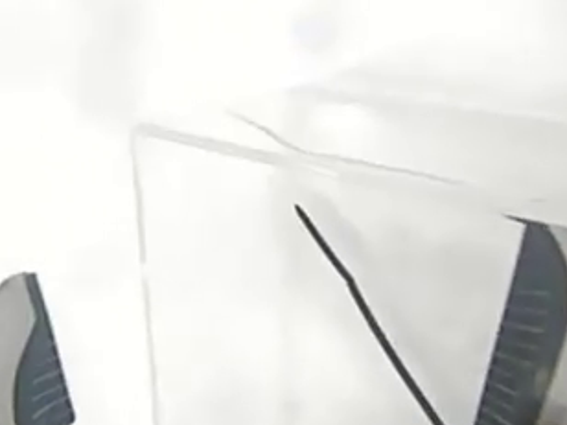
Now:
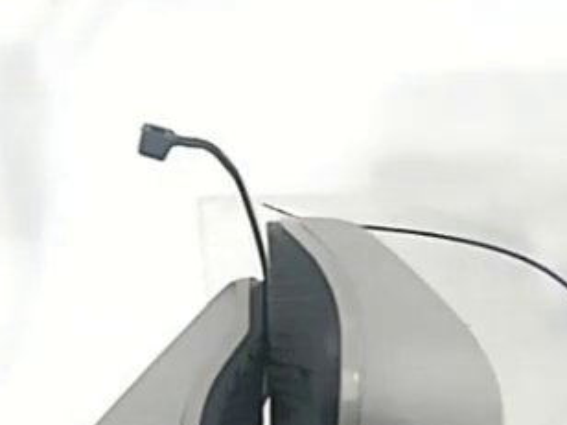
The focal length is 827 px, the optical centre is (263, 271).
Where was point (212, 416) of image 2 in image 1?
moved
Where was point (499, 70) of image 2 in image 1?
out of view
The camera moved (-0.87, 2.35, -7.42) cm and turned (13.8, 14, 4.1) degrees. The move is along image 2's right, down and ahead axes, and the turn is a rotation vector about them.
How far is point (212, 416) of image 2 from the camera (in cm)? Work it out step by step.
Same point in image 1: it moved, so can't triangulate
Depth: about 9.7 cm
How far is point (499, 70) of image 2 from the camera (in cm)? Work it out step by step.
Same point in image 1: out of view, so can't triangulate
Depth: about 20.3 cm
